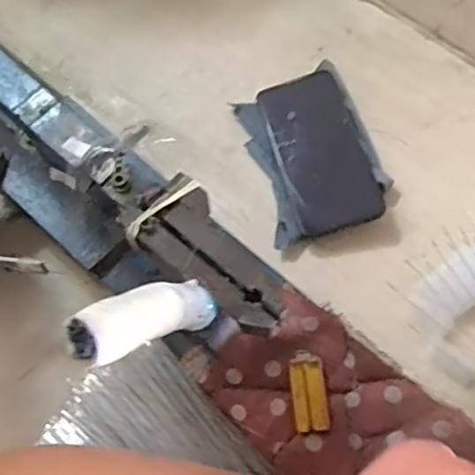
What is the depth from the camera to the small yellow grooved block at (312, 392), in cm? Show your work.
Edges: (303, 350), (314, 431)
Real span across the view ≈ 5.7 cm
Span in pixels = √((314 − 303)² + (431 − 350)²) = 82 px
Focal length ≈ 600 px
Distance = focal length × real span / span in pixels = 600 × 5.7 / 82 = 41.7 cm
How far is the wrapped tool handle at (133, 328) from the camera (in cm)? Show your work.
Edges: (71, 344), (210, 293)
Real span across the view ≈ 7.2 cm
Span in pixels = √((210 − 71)² + (344 − 293)²) = 148 px
Distance = focal length × real span / span in pixels = 600 × 7.2 / 148 = 29.2 cm
